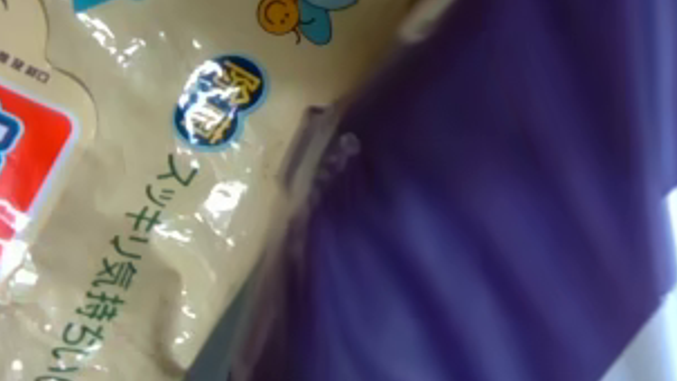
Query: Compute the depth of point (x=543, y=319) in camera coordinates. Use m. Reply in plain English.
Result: The estimated depth of point (x=543, y=319) from the camera is 0.071 m.
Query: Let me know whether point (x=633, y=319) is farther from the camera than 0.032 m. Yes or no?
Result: yes
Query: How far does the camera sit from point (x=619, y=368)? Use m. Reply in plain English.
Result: Along the camera's viewing axis, point (x=619, y=368) is 0.069 m out.
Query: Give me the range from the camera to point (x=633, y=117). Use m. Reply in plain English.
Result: The picture puts point (x=633, y=117) at a depth of 0.067 m.
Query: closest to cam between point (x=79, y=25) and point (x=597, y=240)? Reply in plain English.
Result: The nearer to the camera, of point (x=79, y=25) and point (x=597, y=240), is point (x=597, y=240).
